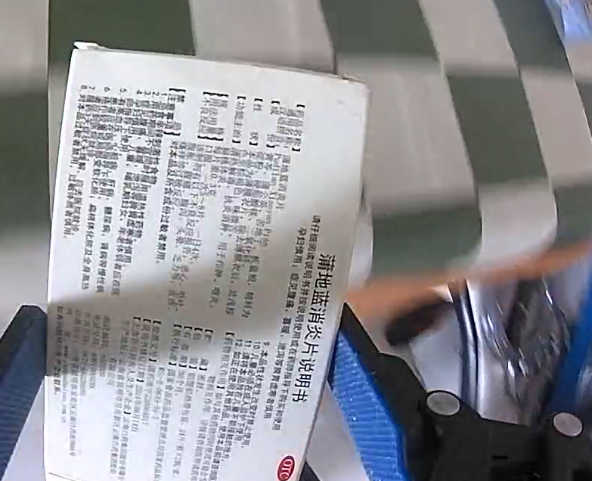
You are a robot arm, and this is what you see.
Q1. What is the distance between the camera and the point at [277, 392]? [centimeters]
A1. 9.9 cm

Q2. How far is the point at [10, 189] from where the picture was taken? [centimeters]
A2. 18.0 cm

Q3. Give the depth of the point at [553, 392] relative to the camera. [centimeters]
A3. 63.3 cm

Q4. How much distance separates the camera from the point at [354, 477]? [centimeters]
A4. 100.7 cm

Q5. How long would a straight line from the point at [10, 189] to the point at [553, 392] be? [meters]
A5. 0.762 m

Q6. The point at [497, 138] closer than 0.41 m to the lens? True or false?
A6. True

